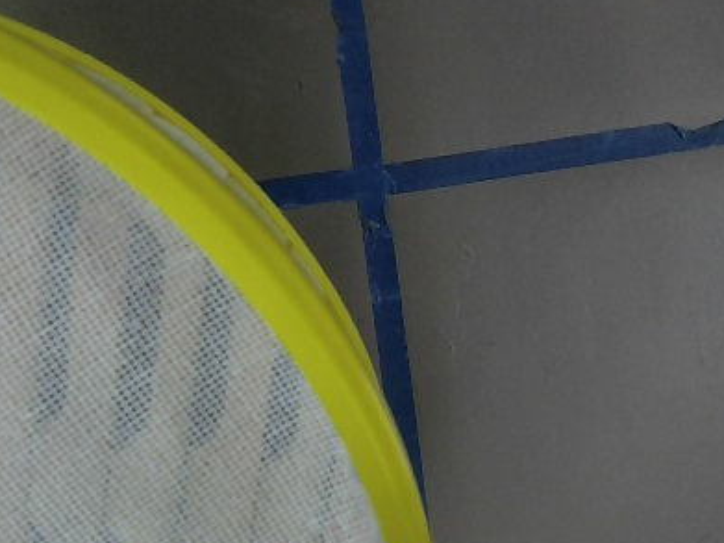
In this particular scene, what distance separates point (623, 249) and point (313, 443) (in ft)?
0.561

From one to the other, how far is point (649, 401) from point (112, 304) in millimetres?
209

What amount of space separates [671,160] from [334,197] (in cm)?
11.1

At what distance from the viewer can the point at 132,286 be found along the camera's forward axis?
149 millimetres

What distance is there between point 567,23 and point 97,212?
7.22 inches

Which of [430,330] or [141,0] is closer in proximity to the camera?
[141,0]

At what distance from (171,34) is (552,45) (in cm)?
11.9

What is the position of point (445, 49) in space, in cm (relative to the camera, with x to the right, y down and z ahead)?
(2.6, -6.9, 27.4)

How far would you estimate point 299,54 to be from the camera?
27.1 cm

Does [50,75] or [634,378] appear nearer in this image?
[50,75]

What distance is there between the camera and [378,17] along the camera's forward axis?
27.2 cm

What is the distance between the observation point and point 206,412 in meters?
0.154

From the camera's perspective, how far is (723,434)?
0.987 ft

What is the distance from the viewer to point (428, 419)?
29.2cm

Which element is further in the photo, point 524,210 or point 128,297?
point 524,210

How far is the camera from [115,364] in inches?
5.99

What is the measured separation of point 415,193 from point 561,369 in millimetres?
79

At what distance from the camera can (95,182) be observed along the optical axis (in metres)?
0.144

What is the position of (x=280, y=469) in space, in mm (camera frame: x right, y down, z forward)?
(-15, 36, 154)

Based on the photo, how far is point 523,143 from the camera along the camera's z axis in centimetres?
28.1

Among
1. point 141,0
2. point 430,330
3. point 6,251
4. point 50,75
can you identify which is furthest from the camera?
point 430,330

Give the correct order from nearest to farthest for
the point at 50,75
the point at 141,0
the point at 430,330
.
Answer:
the point at 50,75
the point at 141,0
the point at 430,330

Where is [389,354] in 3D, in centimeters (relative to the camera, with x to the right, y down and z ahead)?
(0.9, 2.8, 28.7)
